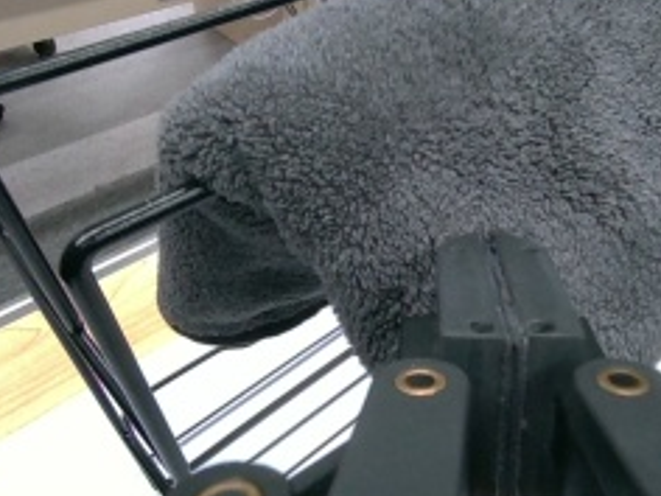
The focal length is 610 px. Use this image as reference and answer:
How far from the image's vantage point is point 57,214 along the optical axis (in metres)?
1.431

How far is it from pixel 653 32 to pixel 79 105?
1.793 m

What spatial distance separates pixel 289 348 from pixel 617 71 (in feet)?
0.996

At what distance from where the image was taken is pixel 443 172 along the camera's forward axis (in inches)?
4.44

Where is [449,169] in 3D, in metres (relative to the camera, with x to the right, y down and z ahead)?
(0.023, -0.015, 0.113)

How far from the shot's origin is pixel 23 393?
1.327 ft

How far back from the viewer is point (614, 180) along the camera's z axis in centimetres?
12.4

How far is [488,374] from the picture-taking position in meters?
0.077

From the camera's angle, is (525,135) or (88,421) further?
(88,421)

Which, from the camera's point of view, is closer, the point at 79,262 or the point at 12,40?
the point at 79,262

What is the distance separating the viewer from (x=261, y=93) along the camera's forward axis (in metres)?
0.094

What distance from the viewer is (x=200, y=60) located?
1.930 m

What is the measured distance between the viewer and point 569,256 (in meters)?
0.115

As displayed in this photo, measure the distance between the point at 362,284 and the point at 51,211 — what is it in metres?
1.477

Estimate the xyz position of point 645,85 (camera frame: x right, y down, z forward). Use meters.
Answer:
(0.074, -0.039, 0.134)

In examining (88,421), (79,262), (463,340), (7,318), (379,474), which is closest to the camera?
(379,474)

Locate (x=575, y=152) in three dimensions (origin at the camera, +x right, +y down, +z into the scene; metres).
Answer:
(0.055, -0.021, 0.130)

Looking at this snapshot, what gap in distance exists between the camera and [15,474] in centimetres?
35.1

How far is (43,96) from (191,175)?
6.130 feet

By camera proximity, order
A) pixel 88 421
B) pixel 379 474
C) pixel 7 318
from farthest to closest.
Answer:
pixel 7 318
pixel 88 421
pixel 379 474

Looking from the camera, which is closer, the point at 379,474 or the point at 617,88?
the point at 379,474

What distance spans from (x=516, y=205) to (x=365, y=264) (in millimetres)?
36

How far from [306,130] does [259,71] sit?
18 mm
